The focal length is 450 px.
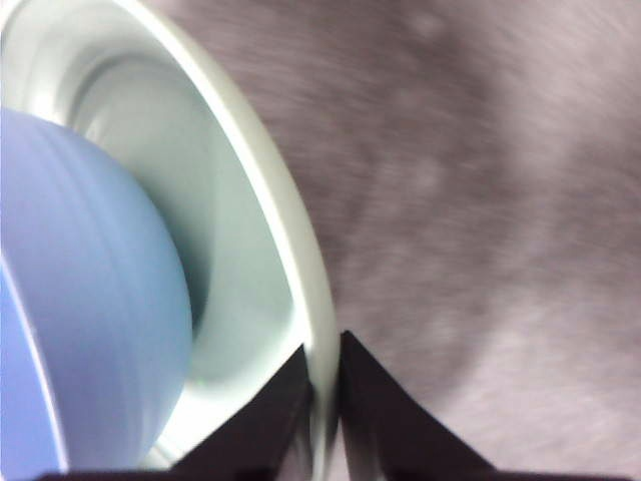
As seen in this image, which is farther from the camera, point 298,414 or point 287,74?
point 287,74

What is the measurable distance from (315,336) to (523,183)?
2.76 inches

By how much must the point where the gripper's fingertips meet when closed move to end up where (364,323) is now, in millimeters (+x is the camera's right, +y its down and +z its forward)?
(11, 0, 35)

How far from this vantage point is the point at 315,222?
16.5 cm

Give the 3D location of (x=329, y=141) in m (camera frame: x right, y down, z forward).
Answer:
(0.000, -0.034, 0.155)

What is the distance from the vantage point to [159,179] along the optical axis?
0.548ft

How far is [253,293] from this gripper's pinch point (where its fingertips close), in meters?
0.04

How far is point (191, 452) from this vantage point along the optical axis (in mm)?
71

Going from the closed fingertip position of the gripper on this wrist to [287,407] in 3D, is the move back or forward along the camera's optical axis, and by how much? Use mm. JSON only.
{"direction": "back", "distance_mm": 40}

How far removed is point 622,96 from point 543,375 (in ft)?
0.24

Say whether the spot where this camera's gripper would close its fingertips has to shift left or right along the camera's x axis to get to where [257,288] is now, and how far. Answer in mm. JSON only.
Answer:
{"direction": "left", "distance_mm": 24}

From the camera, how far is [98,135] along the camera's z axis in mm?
176

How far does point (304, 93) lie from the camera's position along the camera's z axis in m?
0.16

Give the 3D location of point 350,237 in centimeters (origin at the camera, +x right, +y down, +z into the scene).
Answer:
(0.7, 0.0, 15.6)

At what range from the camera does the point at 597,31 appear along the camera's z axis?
10.7 cm

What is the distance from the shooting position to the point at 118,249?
0.12m

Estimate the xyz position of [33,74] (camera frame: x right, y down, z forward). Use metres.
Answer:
(-0.111, -0.062, 0.170)

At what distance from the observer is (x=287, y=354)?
0.14 m

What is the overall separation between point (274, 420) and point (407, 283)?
0.252 ft

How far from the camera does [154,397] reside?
125mm

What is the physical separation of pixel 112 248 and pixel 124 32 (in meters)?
0.07

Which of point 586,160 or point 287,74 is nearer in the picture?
point 586,160

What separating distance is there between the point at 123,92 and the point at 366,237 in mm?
102

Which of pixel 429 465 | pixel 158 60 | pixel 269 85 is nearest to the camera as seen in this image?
pixel 429 465

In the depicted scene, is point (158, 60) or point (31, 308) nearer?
point (31, 308)

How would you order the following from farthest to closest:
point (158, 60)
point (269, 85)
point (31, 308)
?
1. point (269, 85)
2. point (158, 60)
3. point (31, 308)

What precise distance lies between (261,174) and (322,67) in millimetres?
75
